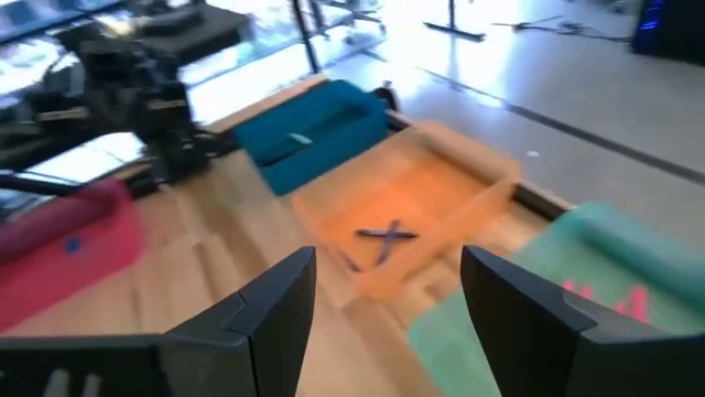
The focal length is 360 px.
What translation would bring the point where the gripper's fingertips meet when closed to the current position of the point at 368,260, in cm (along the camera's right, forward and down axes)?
(0.1, 36.4, 6.4)

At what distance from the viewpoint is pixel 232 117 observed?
889mm

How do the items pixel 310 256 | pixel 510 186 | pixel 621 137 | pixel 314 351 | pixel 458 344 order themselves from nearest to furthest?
pixel 310 256 < pixel 458 344 < pixel 314 351 < pixel 510 186 < pixel 621 137

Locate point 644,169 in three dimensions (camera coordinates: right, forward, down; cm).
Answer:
(130.7, 162.2, -13.5)

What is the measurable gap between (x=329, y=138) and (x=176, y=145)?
0.328 m

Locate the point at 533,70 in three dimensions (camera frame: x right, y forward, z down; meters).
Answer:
(1.224, 2.501, -0.906)

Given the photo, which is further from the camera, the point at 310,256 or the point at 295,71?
the point at 295,71

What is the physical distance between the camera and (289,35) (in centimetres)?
359.1

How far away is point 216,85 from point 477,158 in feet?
10.993

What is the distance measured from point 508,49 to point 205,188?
2.866m

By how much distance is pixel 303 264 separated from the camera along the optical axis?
0.297 feet

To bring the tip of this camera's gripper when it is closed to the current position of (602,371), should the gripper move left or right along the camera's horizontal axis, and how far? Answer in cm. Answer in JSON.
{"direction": "right", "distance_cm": 2.6}

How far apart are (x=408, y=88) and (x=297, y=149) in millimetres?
2185

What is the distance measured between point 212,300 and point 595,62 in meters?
2.838

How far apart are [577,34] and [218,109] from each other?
291.8 centimetres

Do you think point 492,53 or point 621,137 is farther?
point 492,53

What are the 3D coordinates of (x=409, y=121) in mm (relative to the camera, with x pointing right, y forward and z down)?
(93, 674, -145)

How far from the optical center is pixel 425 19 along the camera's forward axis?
12.108 feet

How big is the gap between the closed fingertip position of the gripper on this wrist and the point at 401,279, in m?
0.328

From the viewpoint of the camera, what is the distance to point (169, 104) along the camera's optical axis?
0.514 m

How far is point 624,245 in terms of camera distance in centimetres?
37.6

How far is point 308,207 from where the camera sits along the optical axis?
0.528 m

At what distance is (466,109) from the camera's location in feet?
7.612

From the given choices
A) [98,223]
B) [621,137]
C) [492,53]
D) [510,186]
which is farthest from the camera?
[492,53]

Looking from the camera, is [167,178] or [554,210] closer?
[554,210]

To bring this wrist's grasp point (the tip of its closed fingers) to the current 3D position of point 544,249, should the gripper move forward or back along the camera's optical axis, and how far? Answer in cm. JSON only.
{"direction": "forward", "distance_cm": 27.9}

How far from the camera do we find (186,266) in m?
0.536
